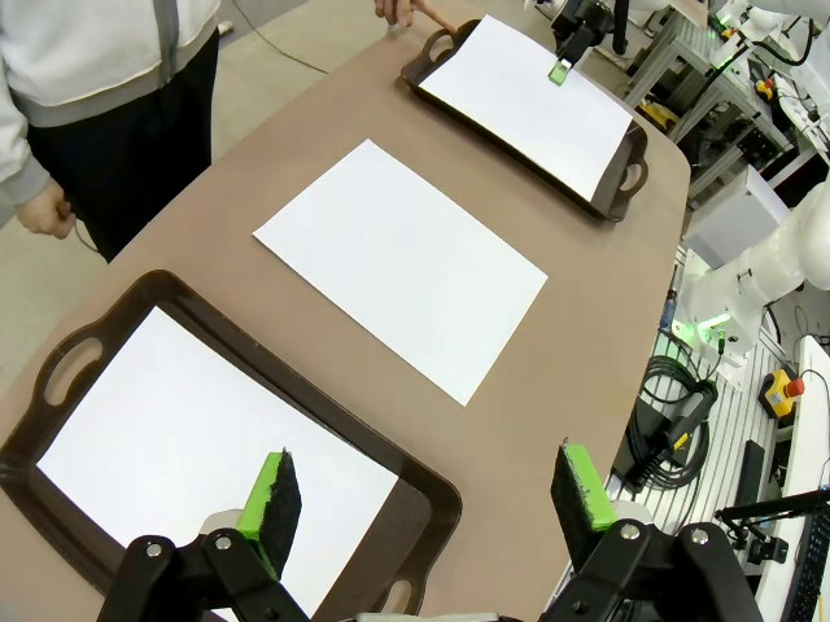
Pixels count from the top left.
The longest measurement of the paper sheet seen at column 419, row 272 is around 29.5 centimeters.
By my estimate, the paper sheet seen at column 419, row 272 is 53.0 centimeters from the camera.
